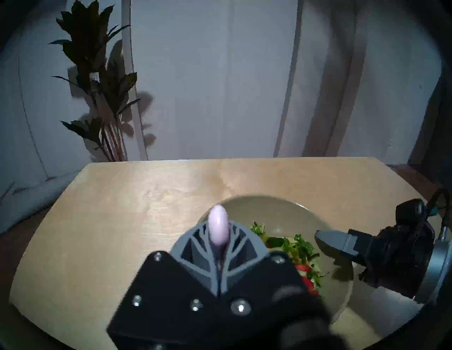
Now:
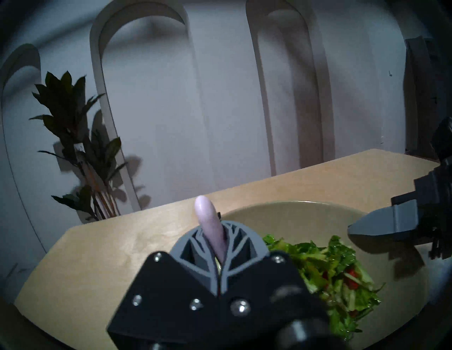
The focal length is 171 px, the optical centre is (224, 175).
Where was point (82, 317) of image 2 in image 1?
[107, 249]
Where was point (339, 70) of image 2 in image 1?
[374, 64]
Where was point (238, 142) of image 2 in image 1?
[254, 105]
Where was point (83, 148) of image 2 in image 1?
[98, 78]
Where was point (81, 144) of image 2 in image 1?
[97, 73]
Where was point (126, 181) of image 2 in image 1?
[135, 117]
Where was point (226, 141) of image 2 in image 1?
[242, 100]
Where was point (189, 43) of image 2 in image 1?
out of view
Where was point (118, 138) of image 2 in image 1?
[134, 73]
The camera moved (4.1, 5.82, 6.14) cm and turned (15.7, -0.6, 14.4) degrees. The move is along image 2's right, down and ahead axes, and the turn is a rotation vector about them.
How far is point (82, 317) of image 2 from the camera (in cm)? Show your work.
Same point in image 1: (107, 249)
Lens distortion: too large to triangulate
Depth by eye ≈ 18.3 cm
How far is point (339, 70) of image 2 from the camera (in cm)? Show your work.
Same point in image 1: (374, 64)
Lens distortion: too large to triangulate
Depth by eye ≈ 174.2 cm
